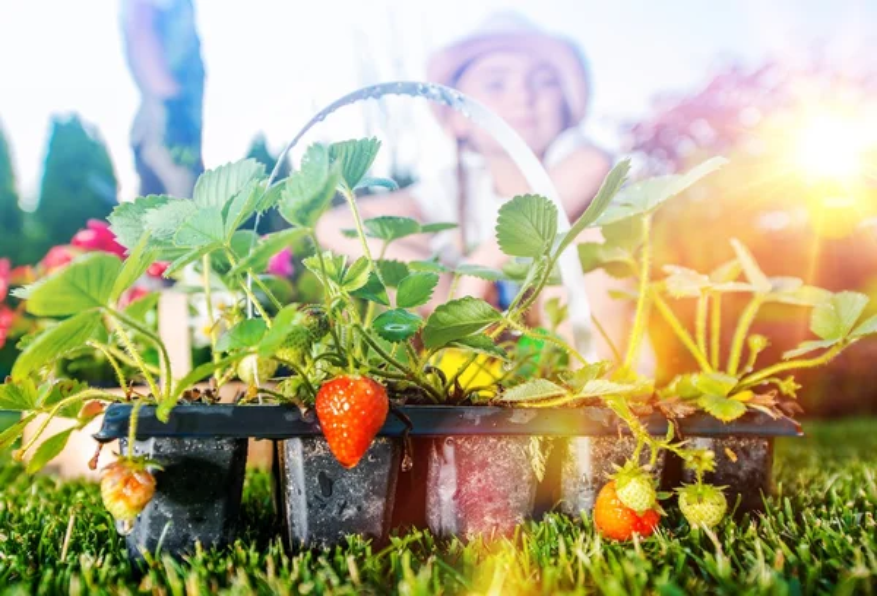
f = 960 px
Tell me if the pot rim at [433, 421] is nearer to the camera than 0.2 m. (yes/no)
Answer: no
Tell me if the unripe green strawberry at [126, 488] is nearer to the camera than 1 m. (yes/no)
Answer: yes
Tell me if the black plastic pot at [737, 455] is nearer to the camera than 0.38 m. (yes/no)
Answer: no
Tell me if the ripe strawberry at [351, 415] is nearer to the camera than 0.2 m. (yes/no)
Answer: no
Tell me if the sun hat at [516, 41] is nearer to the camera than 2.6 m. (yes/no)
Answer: yes
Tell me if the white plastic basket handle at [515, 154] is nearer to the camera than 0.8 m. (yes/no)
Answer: yes
